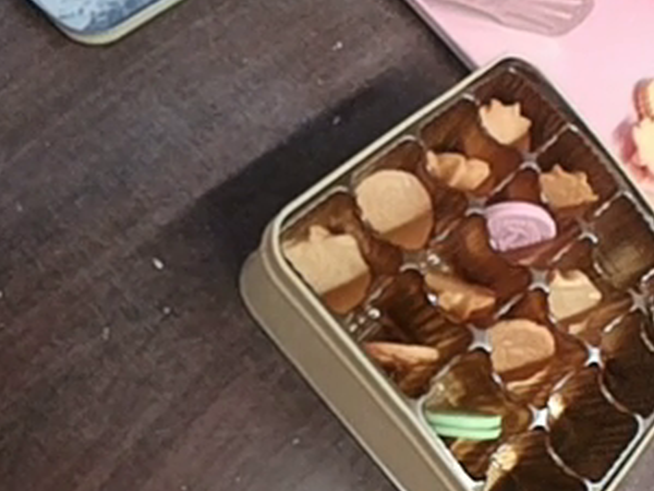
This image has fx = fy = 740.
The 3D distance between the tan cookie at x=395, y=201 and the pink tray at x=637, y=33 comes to 28.3cm.
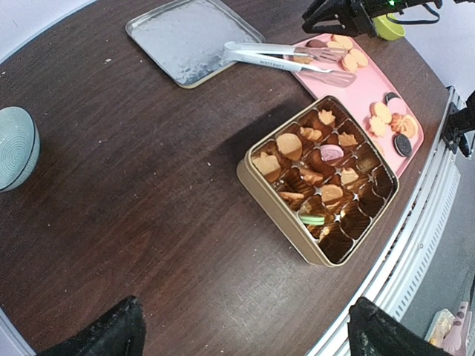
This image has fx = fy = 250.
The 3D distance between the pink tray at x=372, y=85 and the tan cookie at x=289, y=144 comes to 28.9cm.
